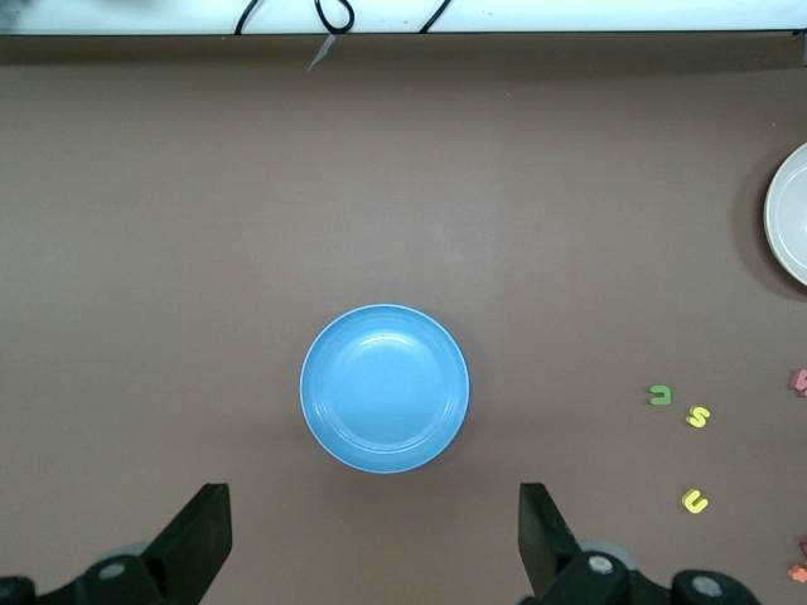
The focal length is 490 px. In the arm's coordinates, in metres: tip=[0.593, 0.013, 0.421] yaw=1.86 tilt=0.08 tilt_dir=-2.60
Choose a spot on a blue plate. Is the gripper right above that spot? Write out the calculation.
Blue plate: pixel (385, 390)
Where the gripper would land: (407, 355)
Gap right in the image ≈ -0.027 m
Gap up in the image ≈ -0.040 m
Image right, in the arm's axes = (cos(yaw), sin(yaw)) = (cos(1.86), sin(1.86)) = (-0.285, 0.958)
Image up, in the arm's axes = (-sin(yaw), cos(yaw)) = (-0.958, -0.285)
Move = gap right × image right + gap up × image up = -0.027 × (-0.285, 0.958) + (-0.040) × (-0.958, -0.285) = (0.046, -0.014) m
Goal = tip + move = (0.593, 0.013) + (0.046, -0.014) = (0.639, -0.001) m
Distance to move = √(0.046² + (-0.014)²) = 0.048 m
Lined up (within 0.02 m)? 0.048 ≥ 0.02, so no
